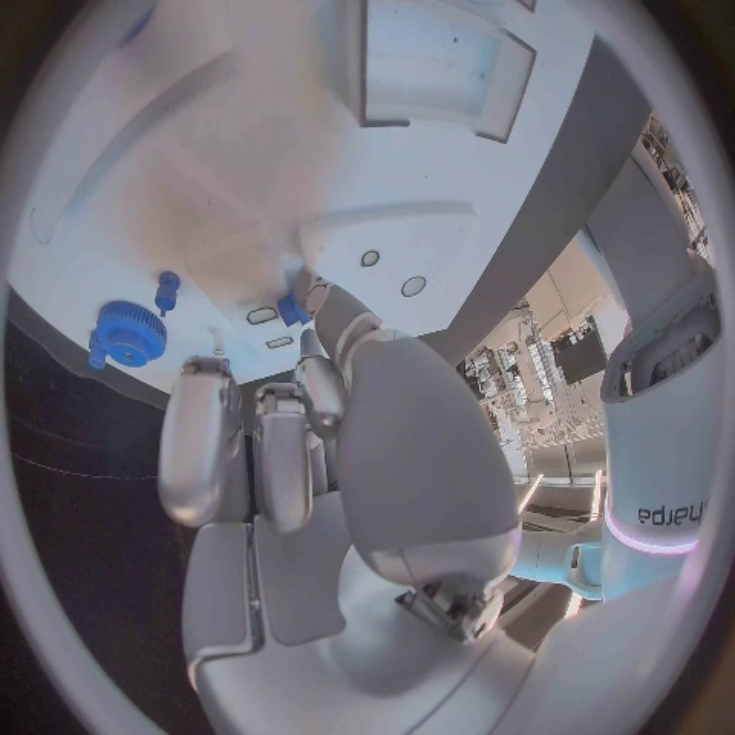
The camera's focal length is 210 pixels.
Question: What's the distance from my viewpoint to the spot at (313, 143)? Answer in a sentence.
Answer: Along the camera's viewing axis, the spot at (313, 143) is 6.8 centimetres out.

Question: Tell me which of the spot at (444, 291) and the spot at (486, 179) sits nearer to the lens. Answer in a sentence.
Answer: Weighing the spot at (444, 291) against the spot at (486, 179) for camera distance, the nearer is the spot at (486, 179).

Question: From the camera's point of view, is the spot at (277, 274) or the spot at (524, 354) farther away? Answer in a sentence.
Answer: Of the pair the spot at (524, 354) and the spot at (277, 274), the one farther out is the spot at (524, 354).

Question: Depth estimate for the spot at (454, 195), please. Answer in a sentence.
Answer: The spot at (454, 195) has a depth from the camera of 10.4 centimetres.

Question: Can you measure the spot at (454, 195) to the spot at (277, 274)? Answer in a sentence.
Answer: The estimated distance from the spot at (277, 274) to the spot at (454, 195) is 11.8 centimetres.

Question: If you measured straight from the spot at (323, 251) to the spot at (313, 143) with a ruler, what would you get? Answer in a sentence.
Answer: The distance of the spot at (323, 251) from the spot at (313, 143) is about 5.1 centimetres.

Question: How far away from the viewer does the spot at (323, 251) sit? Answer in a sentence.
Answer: The range from the camera to the spot at (323, 251) is 11.3 centimetres.

